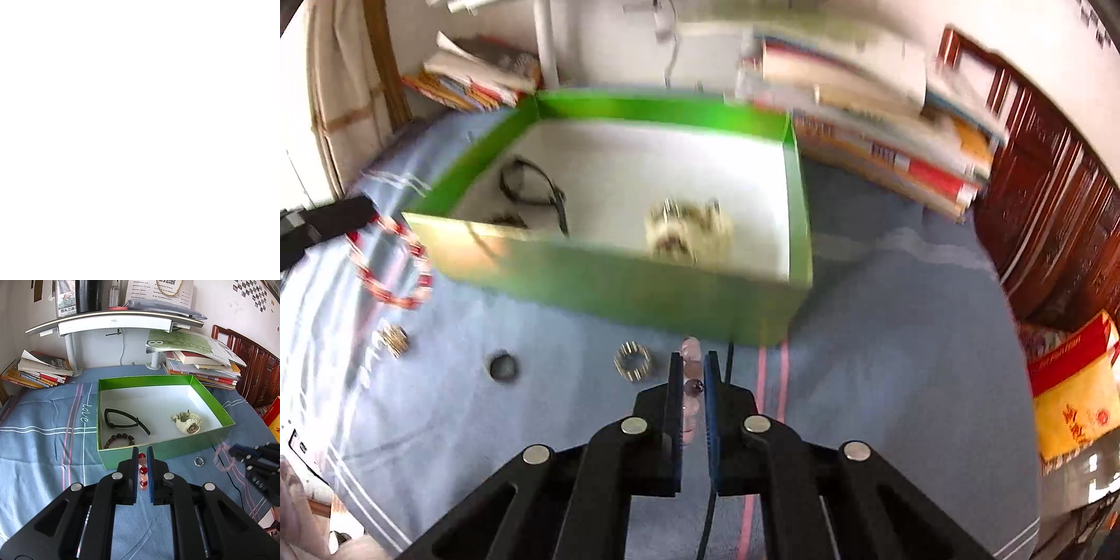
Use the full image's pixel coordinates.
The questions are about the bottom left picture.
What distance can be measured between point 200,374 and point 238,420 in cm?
20.3

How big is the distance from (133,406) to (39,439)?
10.44 inches

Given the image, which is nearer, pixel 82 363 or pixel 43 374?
pixel 43 374

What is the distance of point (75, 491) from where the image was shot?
2.38 inches

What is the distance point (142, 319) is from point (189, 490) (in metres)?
0.29

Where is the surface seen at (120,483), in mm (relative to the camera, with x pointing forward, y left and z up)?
(73, 12, -39)

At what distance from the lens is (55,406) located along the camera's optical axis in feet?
1.13

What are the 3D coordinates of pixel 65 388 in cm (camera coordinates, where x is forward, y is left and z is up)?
(39.1, 25.2, 10.5)

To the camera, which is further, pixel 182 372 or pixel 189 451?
pixel 182 372

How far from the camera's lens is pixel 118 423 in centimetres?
31.2

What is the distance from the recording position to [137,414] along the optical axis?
33.7 cm

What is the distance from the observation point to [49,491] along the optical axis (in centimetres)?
18.2

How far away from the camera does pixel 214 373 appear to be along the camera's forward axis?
396 mm

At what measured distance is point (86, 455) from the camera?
0.825ft

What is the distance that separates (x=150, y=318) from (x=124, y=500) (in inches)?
11.85

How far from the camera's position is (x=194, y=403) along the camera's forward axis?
15.17 inches

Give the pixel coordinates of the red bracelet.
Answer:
[143,469]

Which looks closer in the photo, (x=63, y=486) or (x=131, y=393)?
(x=63, y=486)
